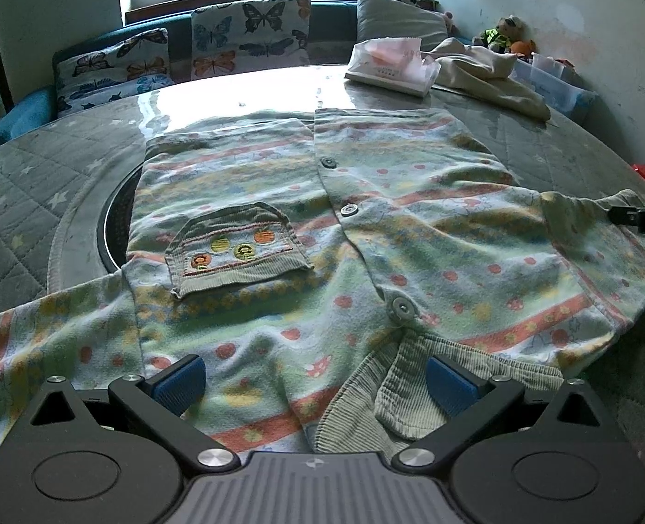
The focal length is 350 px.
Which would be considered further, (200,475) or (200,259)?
(200,259)

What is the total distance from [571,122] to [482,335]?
57.8 centimetres

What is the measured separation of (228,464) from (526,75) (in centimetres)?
182.1

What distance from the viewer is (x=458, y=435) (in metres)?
0.064

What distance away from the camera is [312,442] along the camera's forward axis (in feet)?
0.391

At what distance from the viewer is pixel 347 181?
10.20 inches

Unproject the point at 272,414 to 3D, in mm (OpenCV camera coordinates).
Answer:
(-21, 65, 137)

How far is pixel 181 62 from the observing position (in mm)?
1434

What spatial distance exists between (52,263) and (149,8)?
2.109 m

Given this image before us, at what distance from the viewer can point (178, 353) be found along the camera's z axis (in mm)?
156

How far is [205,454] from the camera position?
0.059m

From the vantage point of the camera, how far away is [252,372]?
0.495 ft

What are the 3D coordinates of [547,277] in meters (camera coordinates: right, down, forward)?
(0.150, 0.009, 0.195)

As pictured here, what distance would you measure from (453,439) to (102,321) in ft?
0.572

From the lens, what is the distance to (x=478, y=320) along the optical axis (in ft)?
0.567

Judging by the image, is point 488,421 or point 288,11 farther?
point 288,11

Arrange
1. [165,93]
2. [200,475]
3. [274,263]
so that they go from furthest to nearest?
[165,93] > [274,263] > [200,475]

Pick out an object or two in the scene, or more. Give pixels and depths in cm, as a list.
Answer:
- pocket (234, 253): 20.8 cm
- shirt (296, 246): 21.5 cm
- corduroy collar (389, 395): 13.5 cm
